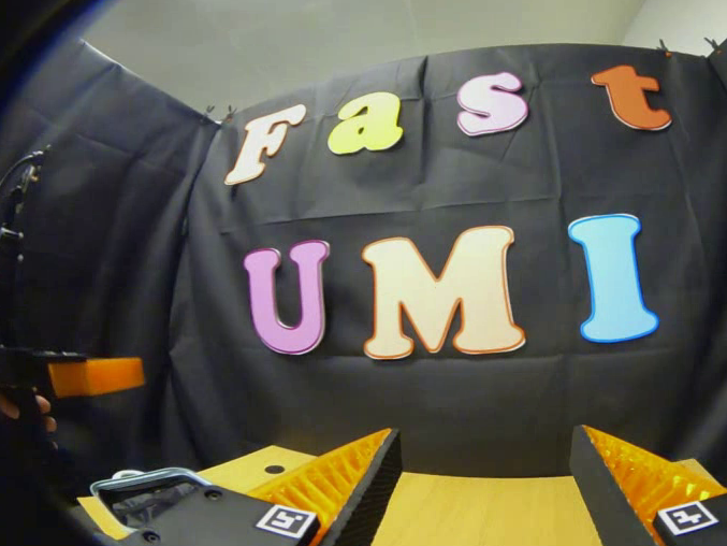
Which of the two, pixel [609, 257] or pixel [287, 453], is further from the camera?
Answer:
pixel [287, 453]
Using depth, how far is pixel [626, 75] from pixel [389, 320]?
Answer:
101.6 cm
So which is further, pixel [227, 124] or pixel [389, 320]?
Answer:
pixel [227, 124]
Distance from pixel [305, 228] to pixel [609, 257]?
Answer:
77.4 cm
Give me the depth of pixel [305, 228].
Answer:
95.5 cm
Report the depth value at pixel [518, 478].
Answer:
58.2 cm
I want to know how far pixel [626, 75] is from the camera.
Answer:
60.9 cm
